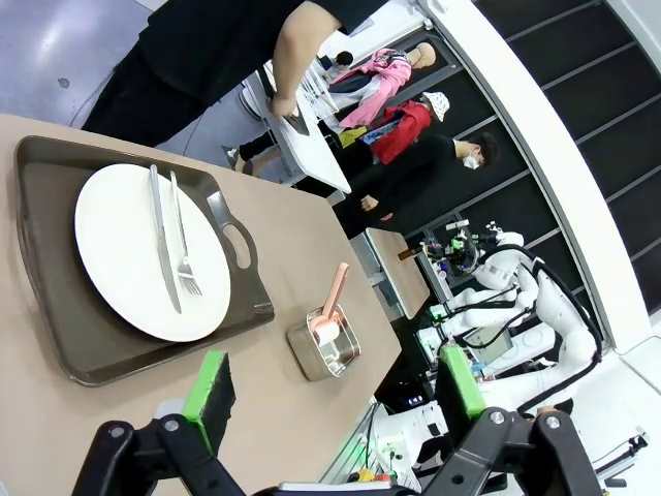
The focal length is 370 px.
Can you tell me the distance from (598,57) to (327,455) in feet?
14.960

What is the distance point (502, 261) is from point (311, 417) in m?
0.825

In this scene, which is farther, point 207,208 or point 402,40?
point 402,40

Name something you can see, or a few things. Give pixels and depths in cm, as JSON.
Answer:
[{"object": "knife", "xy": [161, 245], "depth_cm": 46.3}]

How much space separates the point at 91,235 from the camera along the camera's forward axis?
0.360 m

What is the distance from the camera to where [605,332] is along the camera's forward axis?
131.22 inches

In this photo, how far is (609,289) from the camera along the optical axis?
3.197 m

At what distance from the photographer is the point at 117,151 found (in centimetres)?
44.6

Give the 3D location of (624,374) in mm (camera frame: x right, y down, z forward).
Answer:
(2976, 1215, 2808)

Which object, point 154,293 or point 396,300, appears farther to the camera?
point 396,300

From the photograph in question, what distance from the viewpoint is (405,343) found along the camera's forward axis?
209.3cm

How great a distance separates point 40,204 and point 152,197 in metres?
0.175

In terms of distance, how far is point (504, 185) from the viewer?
367.5cm

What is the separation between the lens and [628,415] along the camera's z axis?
222.2 centimetres

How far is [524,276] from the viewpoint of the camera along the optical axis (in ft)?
3.501

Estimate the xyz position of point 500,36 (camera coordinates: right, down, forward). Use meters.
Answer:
(1.898, -2.408, 3.374)

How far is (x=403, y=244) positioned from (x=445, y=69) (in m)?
2.391

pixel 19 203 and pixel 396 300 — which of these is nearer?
pixel 19 203
